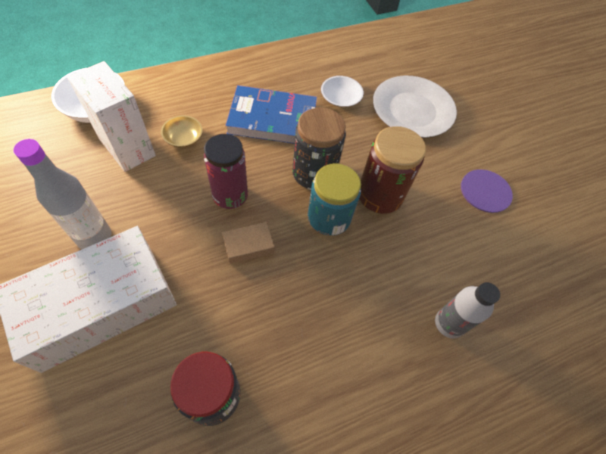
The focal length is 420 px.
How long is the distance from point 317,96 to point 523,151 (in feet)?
1.50

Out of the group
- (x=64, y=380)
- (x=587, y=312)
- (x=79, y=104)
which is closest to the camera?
(x=64, y=380)

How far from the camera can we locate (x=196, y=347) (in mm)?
645

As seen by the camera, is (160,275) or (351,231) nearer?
(160,275)

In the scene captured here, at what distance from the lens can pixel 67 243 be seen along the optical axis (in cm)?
71.6

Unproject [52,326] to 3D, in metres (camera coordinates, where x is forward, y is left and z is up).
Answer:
(0.569, 0.339, -0.135)

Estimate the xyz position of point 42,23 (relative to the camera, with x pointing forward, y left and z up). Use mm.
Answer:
(1887, 1173, 917)

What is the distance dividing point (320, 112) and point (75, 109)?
51.4cm

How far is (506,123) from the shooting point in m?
0.93

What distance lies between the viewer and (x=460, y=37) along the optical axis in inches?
42.21

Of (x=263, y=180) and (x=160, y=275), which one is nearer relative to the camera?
(x=160, y=275)

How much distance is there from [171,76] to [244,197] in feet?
1.23

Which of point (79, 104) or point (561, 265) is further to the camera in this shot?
point (79, 104)

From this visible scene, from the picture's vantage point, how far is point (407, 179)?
696mm

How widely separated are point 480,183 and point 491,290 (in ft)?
1.09

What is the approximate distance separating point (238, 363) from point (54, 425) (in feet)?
0.85

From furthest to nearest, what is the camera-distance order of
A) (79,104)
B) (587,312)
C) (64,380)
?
1. (79,104)
2. (587,312)
3. (64,380)

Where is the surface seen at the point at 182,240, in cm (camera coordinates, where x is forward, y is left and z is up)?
(73.3, 21.0, -2.4)

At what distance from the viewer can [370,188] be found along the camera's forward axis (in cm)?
73.8

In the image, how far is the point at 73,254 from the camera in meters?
0.62

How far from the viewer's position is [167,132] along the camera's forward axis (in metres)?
0.84

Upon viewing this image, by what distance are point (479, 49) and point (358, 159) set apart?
1.624 ft

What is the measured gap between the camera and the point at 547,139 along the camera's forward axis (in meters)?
0.92
